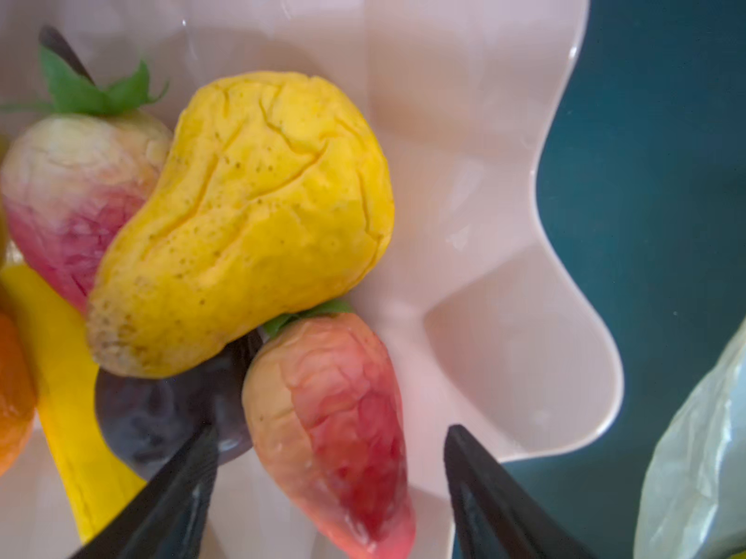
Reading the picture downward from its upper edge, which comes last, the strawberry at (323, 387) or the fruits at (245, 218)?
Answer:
The strawberry.
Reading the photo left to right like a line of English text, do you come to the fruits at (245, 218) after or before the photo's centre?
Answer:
Before.
